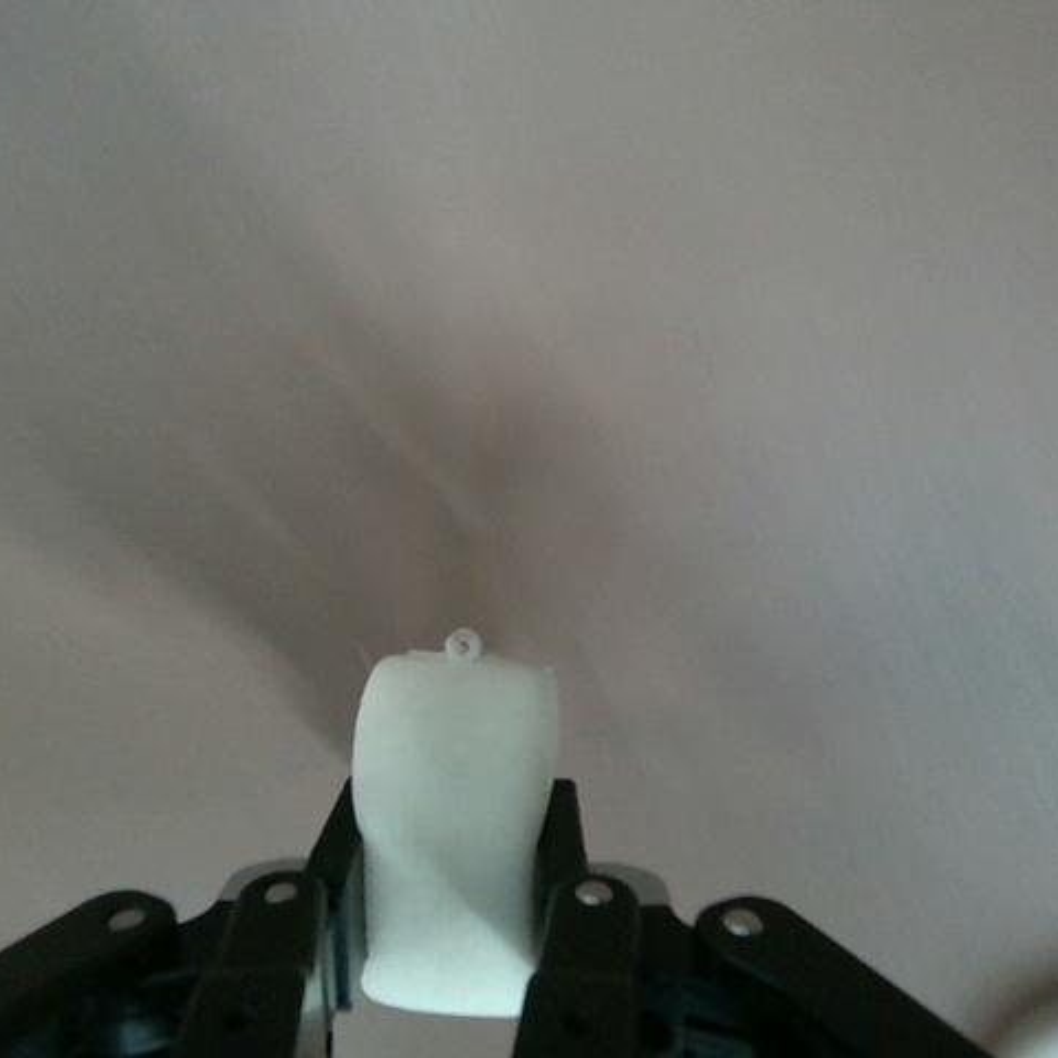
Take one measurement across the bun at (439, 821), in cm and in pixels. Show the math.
True size ≈ 3.0 cm
Edges: (355, 814), (538, 830)
Size in the image = √((538 − 355)² + (830 − 814)²) = 184 px
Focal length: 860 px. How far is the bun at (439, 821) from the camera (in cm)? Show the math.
Depth = focal length × true size / size in the image = 860 × 3.0 / 184 = 14.0 cm
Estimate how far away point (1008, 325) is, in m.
0.158
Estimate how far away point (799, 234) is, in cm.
15.4
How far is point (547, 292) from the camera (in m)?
0.160
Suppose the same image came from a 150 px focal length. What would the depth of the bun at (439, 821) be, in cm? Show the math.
Depth = focal length × true size / size in the image = 150 × 3.0 / 184 = 2.4 cm
